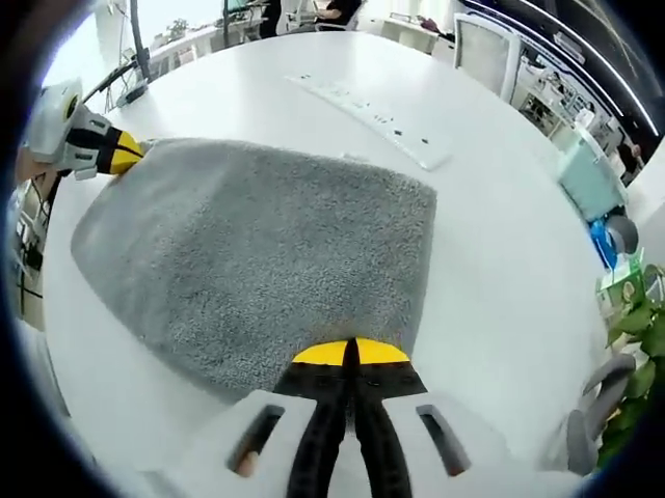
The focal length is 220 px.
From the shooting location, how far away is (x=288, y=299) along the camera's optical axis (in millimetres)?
117

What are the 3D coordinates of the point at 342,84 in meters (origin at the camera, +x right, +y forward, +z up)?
(-0.003, 0.275, 0.242)

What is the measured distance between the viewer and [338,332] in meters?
0.111

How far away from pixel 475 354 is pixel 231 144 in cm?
26.1

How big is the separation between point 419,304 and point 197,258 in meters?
0.143

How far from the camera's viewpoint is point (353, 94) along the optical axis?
260 mm

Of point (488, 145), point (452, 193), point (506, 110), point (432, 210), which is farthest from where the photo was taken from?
point (506, 110)

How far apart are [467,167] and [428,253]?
0.149 m

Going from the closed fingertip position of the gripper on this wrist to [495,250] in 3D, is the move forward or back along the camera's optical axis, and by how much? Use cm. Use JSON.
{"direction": "forward", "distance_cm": 4.0}

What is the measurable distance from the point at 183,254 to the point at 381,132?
223mm

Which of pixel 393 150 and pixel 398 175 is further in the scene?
pixel 393 150

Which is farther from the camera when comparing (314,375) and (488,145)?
(488,145)

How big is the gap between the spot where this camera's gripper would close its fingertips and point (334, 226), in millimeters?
68

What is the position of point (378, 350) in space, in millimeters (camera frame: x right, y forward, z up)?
(16, 94, -51)

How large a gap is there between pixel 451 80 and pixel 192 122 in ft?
1.893

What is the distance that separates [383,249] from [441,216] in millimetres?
77

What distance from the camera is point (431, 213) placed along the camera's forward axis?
14.8 centimetres

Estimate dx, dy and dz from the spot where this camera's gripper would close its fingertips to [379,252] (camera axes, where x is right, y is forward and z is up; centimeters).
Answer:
(1.0, 0.5, 4.9)

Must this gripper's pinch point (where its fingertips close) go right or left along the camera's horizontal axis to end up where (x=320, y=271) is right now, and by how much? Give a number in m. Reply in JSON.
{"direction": "left", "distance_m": 0.025}

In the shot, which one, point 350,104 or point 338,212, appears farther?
point 350,104

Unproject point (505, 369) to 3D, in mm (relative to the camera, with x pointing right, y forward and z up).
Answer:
(130, 118, -104)

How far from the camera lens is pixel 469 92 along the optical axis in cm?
37.8

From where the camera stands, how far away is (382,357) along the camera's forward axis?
0.287 feet

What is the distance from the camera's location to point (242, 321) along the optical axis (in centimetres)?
10.8

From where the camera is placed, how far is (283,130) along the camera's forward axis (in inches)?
8.02

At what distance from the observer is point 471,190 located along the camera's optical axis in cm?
19.8

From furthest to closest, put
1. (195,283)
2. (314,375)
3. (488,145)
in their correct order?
(488,145), (195,283), (314,375)
